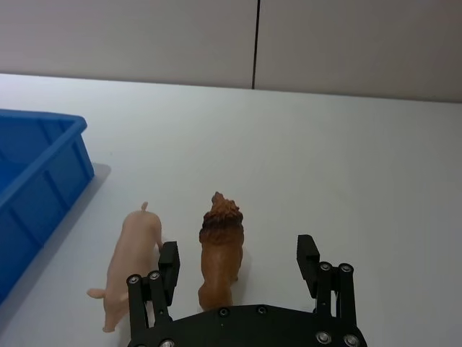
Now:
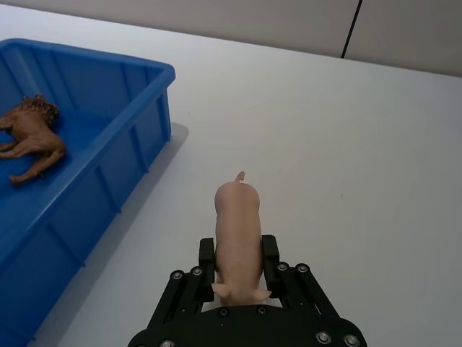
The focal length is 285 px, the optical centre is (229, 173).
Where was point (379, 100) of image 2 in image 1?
[279, 122]
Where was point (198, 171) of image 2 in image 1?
[116, 202]
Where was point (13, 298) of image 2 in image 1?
out of view
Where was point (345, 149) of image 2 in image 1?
[246, 167]
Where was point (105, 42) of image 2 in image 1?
[37, 95]
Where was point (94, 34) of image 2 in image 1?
[25, 88]
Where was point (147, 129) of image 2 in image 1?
[64, 172]
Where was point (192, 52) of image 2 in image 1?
[118, 97]
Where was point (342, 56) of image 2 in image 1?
[252, 87]
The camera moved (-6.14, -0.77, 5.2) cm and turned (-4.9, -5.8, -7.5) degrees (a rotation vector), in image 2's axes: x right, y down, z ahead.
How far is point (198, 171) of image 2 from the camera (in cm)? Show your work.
In image 1: (116, 202)
Lens distortion: small
Corrected for the turn = (116, 202) rotated by (4.9, 5.8, 7.5) degrees = (147, 164)
Shift in x = 147 - 198 = -51 px
Pixels from centre = 147 - 229 = -82 px
Depth = (focal length * move right - pixels from centre * move ahead) / shift = (285 * (-6.14) - (-82) * 5.2) / (-51) = (-1749.9 - (-426.4)) / (-51) = -1323.5 / (-51) = 26.0 cm
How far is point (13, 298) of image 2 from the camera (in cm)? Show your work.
In image 1: out of view, so can't triangulate
Depth: about 14.0 cm
